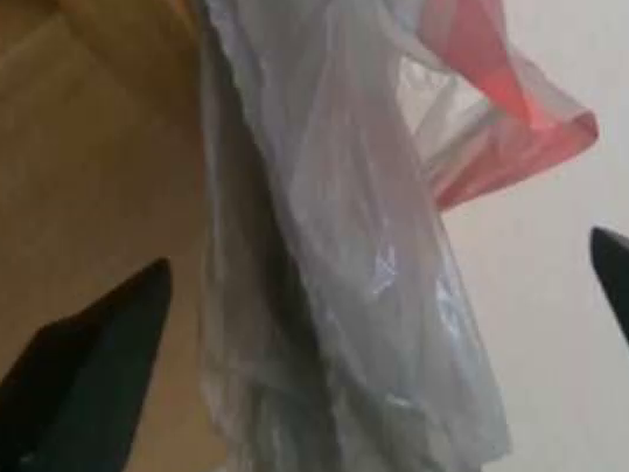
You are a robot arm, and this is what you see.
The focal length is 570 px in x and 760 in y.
- Camera-to-surface at (14, 161) range?
a) 117 mm
b) 191 mm
- a
- Guess how far the surface at (47, 115) is from the lens.
a) 111 mm
b) 188 mm
- a
- Estimate depth: the surface at (533, 397).
a) 364 mm
b) 174 mm
- a
- Where along the depth axis is the surface at (612, 167), counting from the camera?
a) 377 mm
b) 189 mm
- a
- How far away from the viewer does the surface at (615, 131) sit?
a) 380 mm
b) 178 mm
- a
- Compare the surface at (64, 29) with the surface at (61, 200): which one is closer to the camera?
a) the surface at (64, 29)
b) the surface at (61, 200)
- a
